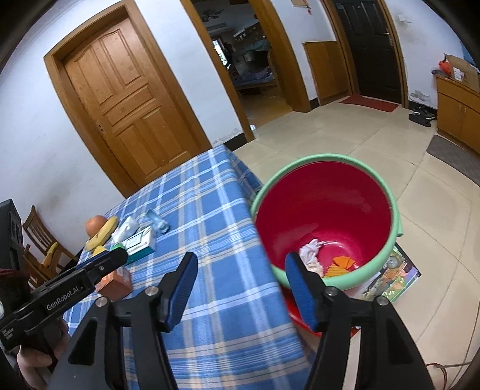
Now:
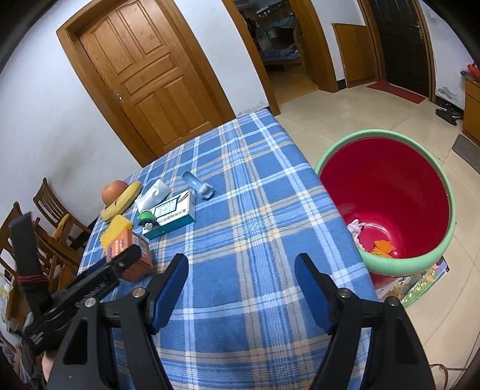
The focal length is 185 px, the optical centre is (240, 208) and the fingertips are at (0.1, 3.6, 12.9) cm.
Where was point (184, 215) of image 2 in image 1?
[146, 247]
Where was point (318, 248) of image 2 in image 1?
[237, 271]
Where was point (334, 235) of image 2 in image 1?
[251, 260]
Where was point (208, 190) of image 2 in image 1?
[165, 226]
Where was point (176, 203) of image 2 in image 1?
[141, 237]
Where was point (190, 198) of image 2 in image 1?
[151, 232]
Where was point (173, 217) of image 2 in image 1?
[138, 248]
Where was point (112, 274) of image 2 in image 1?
[85, 280]
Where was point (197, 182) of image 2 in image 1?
[158, 218]
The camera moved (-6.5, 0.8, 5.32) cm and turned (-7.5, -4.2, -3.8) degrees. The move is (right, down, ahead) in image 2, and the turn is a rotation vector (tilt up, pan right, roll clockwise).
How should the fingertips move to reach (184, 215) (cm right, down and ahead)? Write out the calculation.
In image 1: (146, 247)
Lens distortion: too large to triangulate
Depth by eye ≈ 23.9 cm
Right of the camera ≈ -7.4 cm
Down from the camera ≈ 0.9 cm
From the fingertips = (right, down, depth) - fingertips = (-7.4, 0.9, 23.9) - (0.1, 3.6, 12.9) = (-7.5, -2.7, 11.0) cm
If I closed now, would that point be between the fingertips? no
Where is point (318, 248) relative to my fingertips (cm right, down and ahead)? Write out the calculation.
In image 1: (237, 271)
Lens distortion: too large to triangulate
Depth by eye ≈ 15.8 cm
Right of the camera ≈ 7.2 cm
Down from the camera ≈ 3.7 cm
From the fingertips = (right, down, depth) - fingertips = (7.2, 3.7, 15.8) - (0.1, 3.6, 12.9) = (7.1, 0.1, 2.9) cm
If I closed now, would that point be between the fingertips? no
